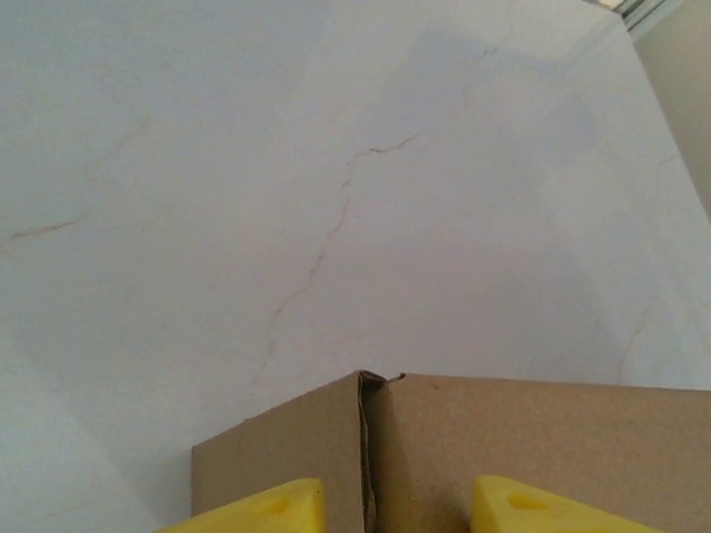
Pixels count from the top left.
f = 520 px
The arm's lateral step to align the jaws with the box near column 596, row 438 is 0.051 m to the right.
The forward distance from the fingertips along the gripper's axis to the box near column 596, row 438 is 0.034 m.
